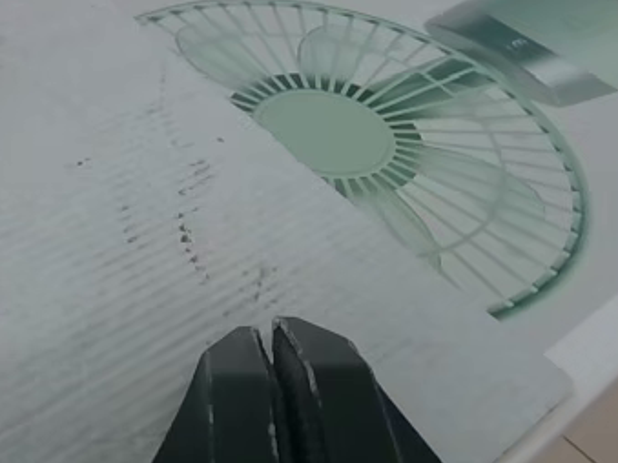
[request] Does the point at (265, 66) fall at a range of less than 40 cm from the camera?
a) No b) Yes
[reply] b)
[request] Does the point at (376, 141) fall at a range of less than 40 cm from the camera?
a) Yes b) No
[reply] a)
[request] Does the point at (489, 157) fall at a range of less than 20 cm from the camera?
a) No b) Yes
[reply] b)
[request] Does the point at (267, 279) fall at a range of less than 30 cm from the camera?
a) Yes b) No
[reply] a)
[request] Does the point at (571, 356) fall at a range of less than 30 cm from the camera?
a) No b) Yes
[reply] b)
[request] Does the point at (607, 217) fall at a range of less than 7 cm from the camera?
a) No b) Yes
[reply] a)
